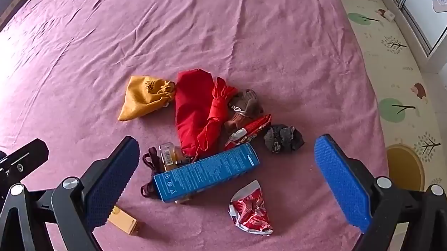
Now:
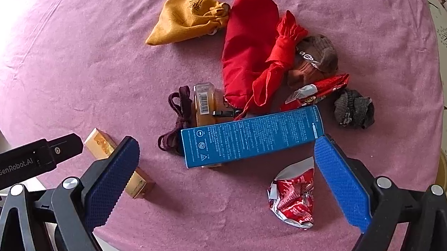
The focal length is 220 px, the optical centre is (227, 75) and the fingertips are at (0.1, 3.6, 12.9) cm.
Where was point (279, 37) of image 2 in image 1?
[214, 99]
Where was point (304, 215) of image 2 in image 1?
[262, 224]
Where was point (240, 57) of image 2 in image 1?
[188, 119]
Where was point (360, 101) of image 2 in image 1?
[284, 131]
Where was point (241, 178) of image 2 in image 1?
[207, 207]
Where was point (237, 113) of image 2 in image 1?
[192, 159]
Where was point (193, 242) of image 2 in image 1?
out of view
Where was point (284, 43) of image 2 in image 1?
[217, 103]
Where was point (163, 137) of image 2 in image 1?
[143, 186]
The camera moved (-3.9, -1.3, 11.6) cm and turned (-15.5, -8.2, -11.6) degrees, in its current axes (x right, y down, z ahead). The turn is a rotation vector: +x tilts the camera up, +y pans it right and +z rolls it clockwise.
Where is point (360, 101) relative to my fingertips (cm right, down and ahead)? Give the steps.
Match in image 1: (284, 131)
Lens distortion: too large to triangulate
Estimated depth ≈ 26.3 cm
Right of the camera ≈ 18.4 cm
Down from the camera ≈ 3.7 cm
Offset = (right, down, depth) - fingertips = (18.4, 3.7, 26.3) - (0.1, 3.6, 12.9) = (18.3, 0.1, 13.4) cm
Is that point where the fingertips would close? no
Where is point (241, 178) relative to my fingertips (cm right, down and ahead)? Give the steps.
Match in image 1: (207, 207)
Lens distortion: too large to triangulate
Estimated depth ≈ 27.9 cm
Right of the camera ≈ 1.9 cm
Down from the camera ≈ 14.3 cm
Offset = (right, down, depth) - fingertips = (1.9, 14.3, 27.9) - (0.1, 3.6, 12.9) = (1.8, 10.7, 15.0) cm
Is that point where the fingertips would close? no
